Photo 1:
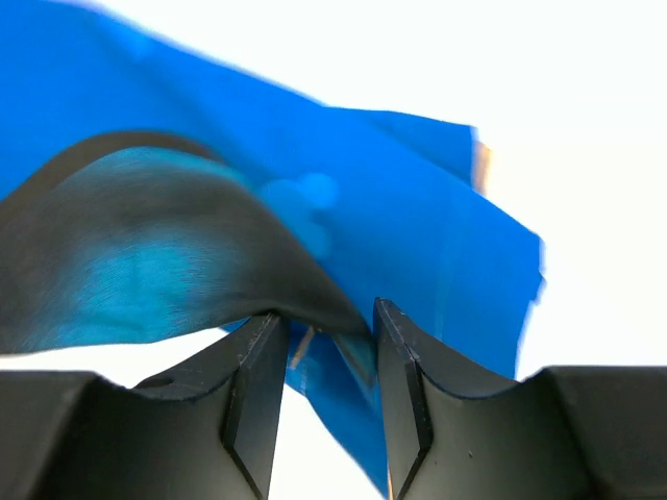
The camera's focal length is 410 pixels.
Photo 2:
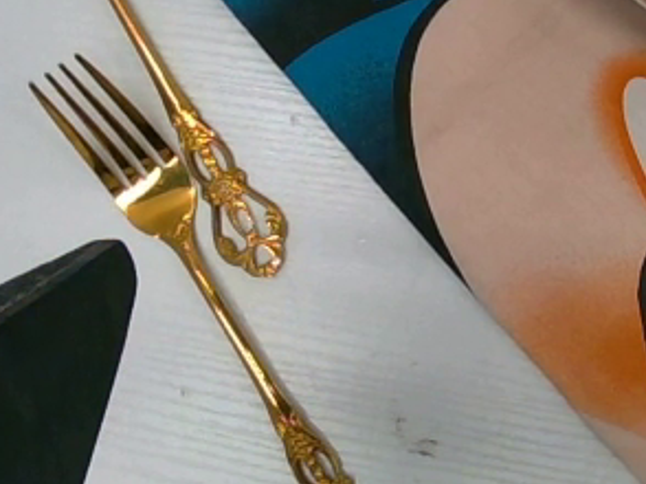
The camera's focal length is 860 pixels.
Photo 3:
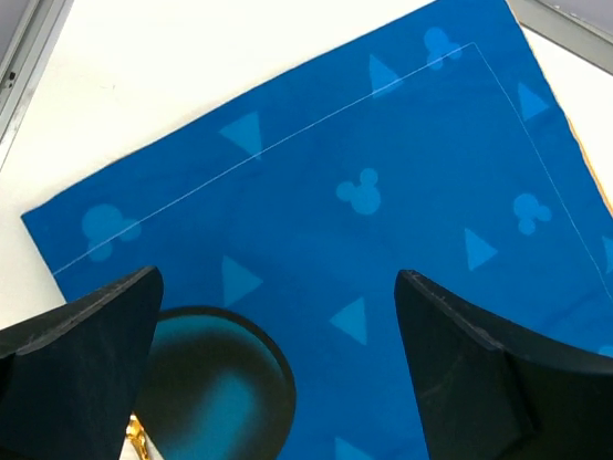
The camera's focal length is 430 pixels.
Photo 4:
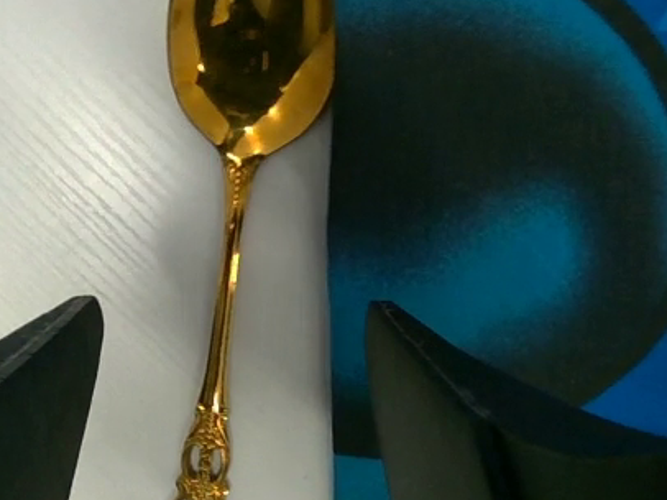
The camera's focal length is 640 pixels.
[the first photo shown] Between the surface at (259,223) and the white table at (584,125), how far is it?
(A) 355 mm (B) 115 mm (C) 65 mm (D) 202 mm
D
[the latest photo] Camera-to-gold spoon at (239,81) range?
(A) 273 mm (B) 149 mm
B
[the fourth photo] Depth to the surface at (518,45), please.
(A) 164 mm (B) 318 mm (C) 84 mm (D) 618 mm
A
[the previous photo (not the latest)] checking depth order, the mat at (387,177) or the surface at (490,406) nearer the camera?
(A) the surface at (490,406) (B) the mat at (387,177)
A
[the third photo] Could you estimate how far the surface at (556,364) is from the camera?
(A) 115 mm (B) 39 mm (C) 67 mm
C
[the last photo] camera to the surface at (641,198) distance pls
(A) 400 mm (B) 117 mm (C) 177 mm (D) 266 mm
C
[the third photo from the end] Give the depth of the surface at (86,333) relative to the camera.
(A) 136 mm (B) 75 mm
A
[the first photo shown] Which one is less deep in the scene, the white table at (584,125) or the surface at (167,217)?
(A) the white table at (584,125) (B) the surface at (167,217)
B
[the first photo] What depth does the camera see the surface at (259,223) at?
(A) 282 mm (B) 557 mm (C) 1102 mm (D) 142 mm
D
